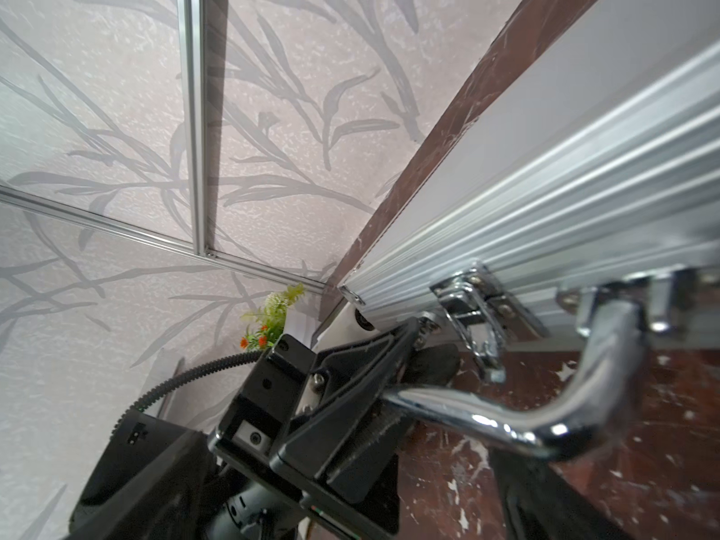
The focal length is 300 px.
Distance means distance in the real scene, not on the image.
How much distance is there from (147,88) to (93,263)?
525 mm

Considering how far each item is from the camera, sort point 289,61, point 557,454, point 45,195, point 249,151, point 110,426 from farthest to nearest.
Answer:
point 45,195 → point 110,426 → point 249,151 → point 289,61 → point 557,454

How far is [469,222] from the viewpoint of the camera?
3.91 inches

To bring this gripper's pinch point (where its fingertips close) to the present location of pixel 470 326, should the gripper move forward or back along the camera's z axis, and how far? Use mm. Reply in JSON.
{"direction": "forward", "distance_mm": 25}

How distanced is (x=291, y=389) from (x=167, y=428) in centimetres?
9.0

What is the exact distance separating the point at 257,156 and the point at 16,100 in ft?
1.543

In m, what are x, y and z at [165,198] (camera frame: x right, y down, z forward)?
(-0.499, -0.171, 0.752)

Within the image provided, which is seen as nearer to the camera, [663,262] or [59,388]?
[663,262]

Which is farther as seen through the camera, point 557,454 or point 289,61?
point 289,61

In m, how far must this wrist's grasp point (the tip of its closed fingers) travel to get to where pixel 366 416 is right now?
0.046

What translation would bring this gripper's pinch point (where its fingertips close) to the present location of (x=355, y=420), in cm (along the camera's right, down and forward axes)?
(0.2, 1.1, 3.9)

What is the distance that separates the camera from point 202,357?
0.810 meters

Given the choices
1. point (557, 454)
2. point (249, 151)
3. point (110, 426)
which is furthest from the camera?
point (110, 426)

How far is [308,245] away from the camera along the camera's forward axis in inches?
34.05

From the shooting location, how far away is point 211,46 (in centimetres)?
46.7

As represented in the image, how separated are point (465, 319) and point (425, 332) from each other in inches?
1.23

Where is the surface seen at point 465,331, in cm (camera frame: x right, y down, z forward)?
(4.1, 2.3, 12.2)

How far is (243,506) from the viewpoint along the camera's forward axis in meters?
0.170

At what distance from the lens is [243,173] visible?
668mm

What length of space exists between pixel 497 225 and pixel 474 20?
0.456 meters

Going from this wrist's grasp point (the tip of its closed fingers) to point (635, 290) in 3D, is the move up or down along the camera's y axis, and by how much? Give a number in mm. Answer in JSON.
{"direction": "up", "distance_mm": 47}

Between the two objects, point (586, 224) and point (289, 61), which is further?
point (289, 61)

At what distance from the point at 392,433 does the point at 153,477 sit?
0.092 m

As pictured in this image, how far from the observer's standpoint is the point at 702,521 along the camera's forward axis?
0.139m

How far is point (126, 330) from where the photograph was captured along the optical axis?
0.761 m

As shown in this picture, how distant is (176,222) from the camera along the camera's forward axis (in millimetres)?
829

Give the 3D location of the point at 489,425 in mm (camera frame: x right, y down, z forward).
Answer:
(33, 38, 80)
